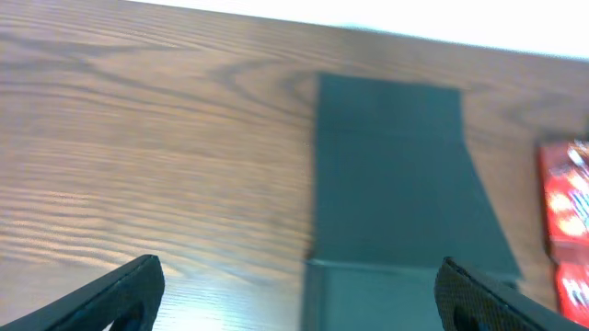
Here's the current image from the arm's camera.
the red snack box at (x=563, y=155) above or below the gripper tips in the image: above
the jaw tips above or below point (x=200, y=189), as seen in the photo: below
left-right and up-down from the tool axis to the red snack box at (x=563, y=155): right: 13 in, down: 3 in
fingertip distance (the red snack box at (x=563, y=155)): 17 in
